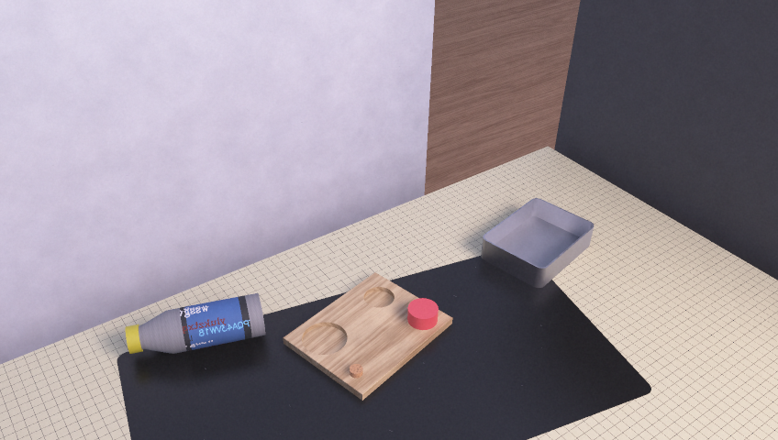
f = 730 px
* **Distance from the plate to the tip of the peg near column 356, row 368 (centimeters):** 0.6
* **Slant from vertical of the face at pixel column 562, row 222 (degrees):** 1
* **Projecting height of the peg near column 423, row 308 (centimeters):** 1.7
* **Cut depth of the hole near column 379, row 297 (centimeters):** 0.7
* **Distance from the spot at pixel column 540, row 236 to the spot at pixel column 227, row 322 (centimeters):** 43.7
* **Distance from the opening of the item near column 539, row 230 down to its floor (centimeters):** 3.0
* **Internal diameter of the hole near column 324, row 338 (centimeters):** 5.1
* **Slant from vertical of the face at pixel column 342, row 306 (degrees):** 90
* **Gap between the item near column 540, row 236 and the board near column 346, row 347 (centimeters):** 12.0
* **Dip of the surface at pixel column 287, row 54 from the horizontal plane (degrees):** 90
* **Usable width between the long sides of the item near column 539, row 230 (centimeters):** 9.1
